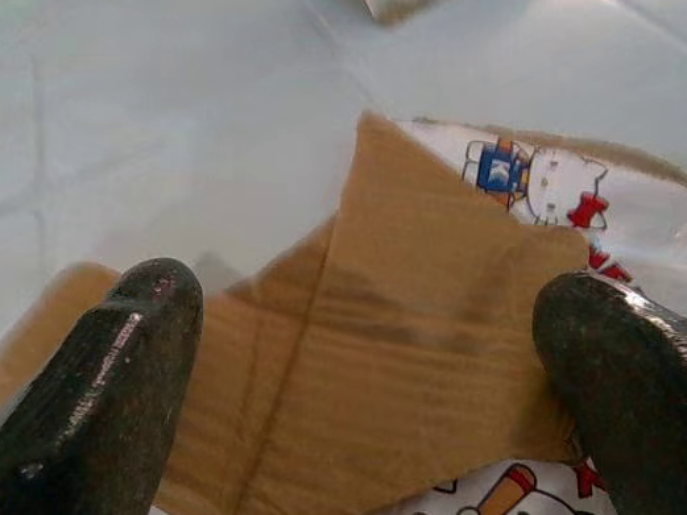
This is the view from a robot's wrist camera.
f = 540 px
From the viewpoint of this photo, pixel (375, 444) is 9.6 cm away.
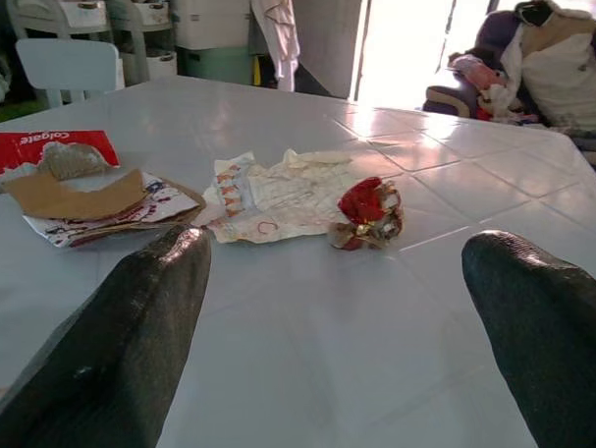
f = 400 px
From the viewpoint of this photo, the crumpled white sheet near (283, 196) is 37.9 cm away.
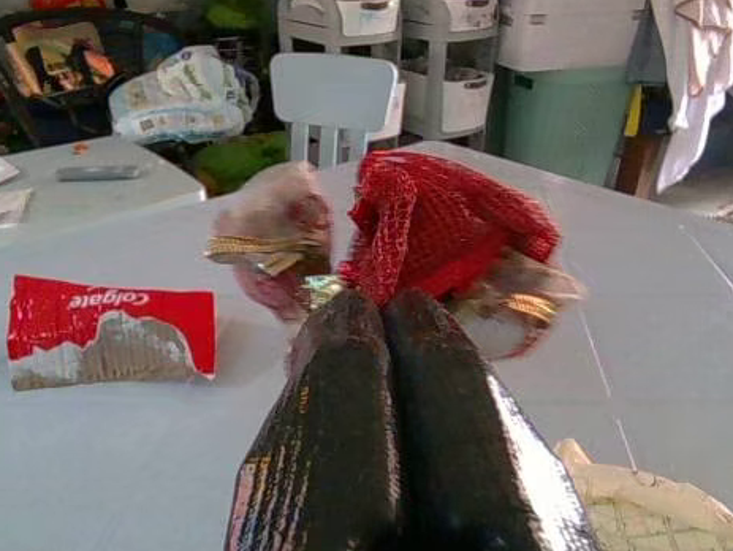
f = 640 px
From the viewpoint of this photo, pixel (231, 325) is 39.3 cm away.
